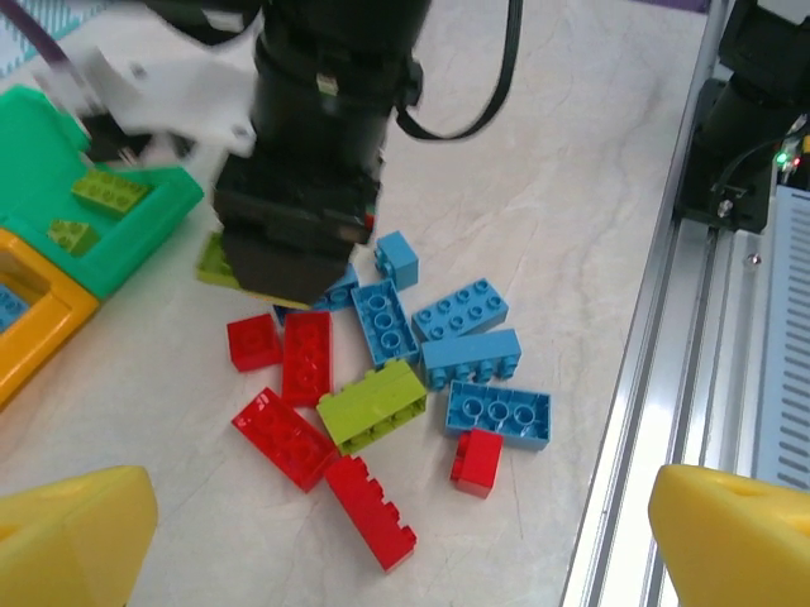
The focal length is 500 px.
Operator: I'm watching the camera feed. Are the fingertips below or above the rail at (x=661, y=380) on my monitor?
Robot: The fingertips appear below the rail at (x=661, y=380) in the picture.
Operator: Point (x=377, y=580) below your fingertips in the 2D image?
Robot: Yes.
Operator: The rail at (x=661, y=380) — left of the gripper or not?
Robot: no
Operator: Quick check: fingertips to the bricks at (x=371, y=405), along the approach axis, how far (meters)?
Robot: Looks like 0.18 meters.
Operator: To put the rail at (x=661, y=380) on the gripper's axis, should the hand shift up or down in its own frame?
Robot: Move down.
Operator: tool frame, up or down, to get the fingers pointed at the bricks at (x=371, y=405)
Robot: Go down.
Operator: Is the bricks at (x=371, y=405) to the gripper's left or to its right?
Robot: Confirmed: left.
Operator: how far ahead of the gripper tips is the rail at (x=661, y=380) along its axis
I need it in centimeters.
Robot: Approx. 22 centimeters.
